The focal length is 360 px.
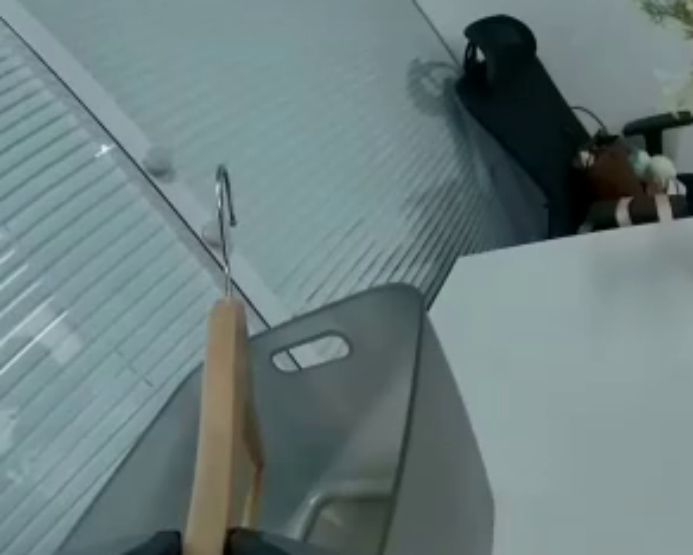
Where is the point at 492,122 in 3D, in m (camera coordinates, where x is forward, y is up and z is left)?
(1.015, 0.421, -0.410)

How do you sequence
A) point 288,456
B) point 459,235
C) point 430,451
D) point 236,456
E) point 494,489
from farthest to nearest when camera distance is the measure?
point 459,235 > point 288,456 > point 494,489 > point 430,451 > point 236,456

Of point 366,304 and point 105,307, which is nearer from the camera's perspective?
point 366,304

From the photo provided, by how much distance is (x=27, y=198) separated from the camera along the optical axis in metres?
0.27

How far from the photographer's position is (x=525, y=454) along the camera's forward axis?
13.62 inches

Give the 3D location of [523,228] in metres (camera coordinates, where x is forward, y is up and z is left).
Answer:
(1.249, 0.169, -0.588)

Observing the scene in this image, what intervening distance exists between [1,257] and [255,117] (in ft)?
1.26

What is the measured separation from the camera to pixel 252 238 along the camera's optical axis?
45.0 centimetres

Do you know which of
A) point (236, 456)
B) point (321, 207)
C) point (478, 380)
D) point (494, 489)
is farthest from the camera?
point (321, 207)

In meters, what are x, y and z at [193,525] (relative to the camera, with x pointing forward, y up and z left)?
(0.083, -0.074, 0.041)

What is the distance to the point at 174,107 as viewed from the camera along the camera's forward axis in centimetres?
40.8

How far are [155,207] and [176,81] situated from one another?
0.19 m

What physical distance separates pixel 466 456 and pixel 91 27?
0.60 metres

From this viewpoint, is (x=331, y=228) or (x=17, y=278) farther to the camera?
(x=331, y=228)

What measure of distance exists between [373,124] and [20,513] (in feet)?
2.68

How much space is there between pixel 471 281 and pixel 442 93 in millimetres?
592

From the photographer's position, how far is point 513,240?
1.16 metres

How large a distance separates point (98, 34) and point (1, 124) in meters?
0.18

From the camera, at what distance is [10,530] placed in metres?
0.19

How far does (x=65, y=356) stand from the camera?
0.900 feet

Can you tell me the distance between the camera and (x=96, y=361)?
0.974ft

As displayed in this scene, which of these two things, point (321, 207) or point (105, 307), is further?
point (321, 207)

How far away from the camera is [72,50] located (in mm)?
321
